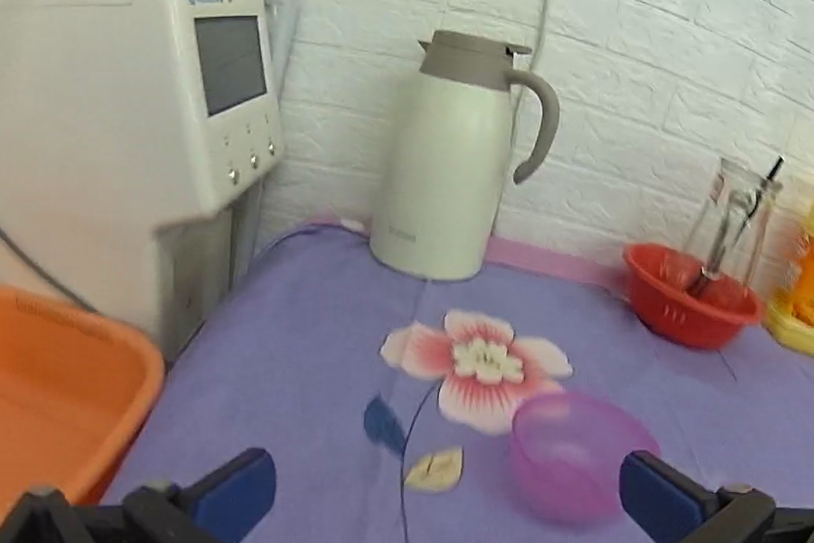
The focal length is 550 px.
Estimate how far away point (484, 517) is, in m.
0.306
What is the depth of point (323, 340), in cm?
42.2
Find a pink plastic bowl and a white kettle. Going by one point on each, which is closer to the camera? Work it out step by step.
Pink plastic bowl: at (571, 442), depth ~ 36.3 cm
White kettle: at (445, 178), depth ~ 52.1 cm
Comparison: 36.3 < 52.1
Closer to the camera: pink plastic bowl
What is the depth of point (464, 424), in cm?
37.6
